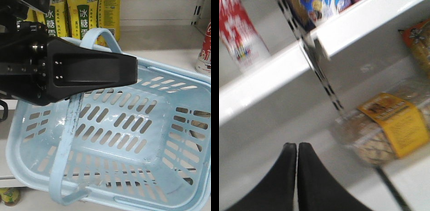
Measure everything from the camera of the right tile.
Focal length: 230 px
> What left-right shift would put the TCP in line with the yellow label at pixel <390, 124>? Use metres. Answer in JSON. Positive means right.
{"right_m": 0.173}
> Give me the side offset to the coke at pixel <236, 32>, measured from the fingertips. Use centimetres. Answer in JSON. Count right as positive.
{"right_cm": -8.1}
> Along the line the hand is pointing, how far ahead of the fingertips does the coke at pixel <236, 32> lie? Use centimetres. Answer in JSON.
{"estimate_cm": 21.6}
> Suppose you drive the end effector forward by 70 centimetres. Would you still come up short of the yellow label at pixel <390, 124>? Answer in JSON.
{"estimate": false}
